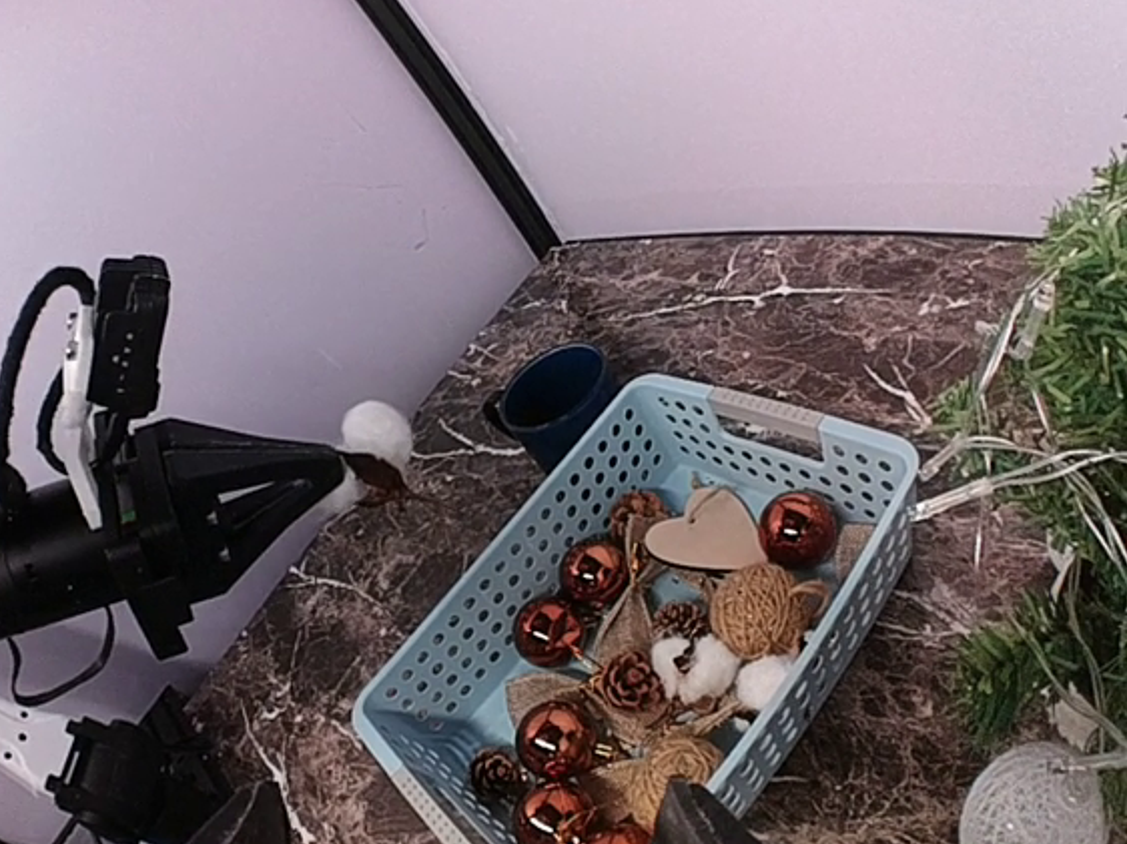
### How much jaw opening does the bigger pinecone near (628,682) require?
a. 14 cm b. 3 cm c. 5 cm d. 9 cm
b

### Say which is nearer to the lens: the cotton boll near (712,672) or the wooden heart near (716,534).
a. the wooden heart b. the cotton boll
b

### Which one's nearer, the blue basket near (432,708) or the bigger pinecone near (628,682)?
a. the blue basket b. the bigger pinecone
b

